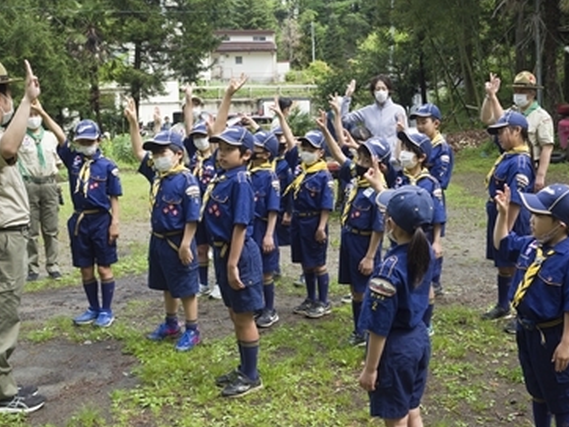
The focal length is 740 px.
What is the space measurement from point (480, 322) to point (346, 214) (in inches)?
67.4

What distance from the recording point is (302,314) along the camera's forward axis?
7.21m

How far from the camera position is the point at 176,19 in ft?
101

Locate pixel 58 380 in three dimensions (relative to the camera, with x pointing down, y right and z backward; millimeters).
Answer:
(1305, -1746, -5855)

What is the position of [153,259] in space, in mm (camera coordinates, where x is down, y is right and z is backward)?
(394, -1101, -6323)

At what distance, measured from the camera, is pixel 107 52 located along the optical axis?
29.5 metres

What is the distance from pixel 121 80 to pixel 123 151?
5.29 meters

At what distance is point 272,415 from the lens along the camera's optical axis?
4987 mm

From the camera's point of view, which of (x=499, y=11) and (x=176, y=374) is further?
(x=499, y=11)

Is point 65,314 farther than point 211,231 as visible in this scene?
Yes

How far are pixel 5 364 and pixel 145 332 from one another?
1.79 m

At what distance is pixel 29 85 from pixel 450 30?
67.2 feet

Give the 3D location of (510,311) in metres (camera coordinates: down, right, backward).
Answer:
(0.94, 2.15, -6.84)

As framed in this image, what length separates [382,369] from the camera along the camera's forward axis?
11.9 feet

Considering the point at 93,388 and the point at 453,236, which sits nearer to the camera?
the point at 93,388

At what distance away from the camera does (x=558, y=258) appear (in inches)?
151

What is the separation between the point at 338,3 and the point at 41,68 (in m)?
33.1

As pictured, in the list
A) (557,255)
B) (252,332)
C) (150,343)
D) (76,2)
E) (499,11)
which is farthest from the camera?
(76,2)

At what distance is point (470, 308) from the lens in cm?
720

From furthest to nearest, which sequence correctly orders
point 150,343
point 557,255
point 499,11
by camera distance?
point 499,11, point 150,343, point 557,255

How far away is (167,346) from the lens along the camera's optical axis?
21.1 feet

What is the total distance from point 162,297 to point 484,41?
20.5 metres

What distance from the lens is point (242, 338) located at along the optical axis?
17.3 feet
